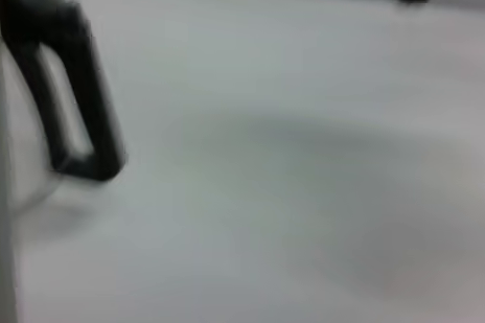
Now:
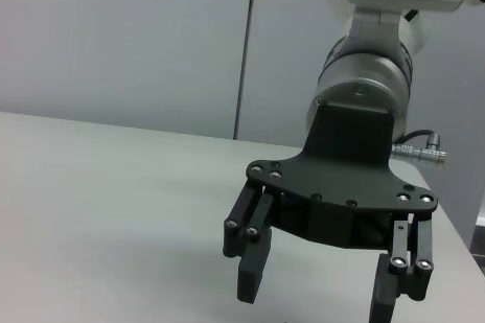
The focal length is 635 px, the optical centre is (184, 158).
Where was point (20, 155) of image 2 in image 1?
[158, 29]
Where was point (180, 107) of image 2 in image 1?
out of view
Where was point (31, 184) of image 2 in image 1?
[171, 63]
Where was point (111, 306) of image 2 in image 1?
[271, 222]
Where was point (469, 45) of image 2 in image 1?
out of view
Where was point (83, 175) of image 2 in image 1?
[229, 53]
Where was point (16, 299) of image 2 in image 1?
[154, 205]
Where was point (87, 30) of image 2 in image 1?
out of view
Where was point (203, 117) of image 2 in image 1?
out of view
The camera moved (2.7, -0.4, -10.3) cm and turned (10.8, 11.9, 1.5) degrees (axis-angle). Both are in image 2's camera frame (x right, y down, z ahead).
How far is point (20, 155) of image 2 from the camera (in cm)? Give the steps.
Same point in image 1: (158, 29)
Lens distortion: small
Corrected for the turn = (158, 29) rotated by (-10.8, -11.9, -1.5) degrees = (22, 151)
Disparity in y = 151 - 155 = -4 px, too small to triangulate
Depth by eye ≈ 71.3 cm
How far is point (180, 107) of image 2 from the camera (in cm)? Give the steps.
Same point in image 1: out of view, so can't triangulate
Depth by eye ≈ 88.0 cm
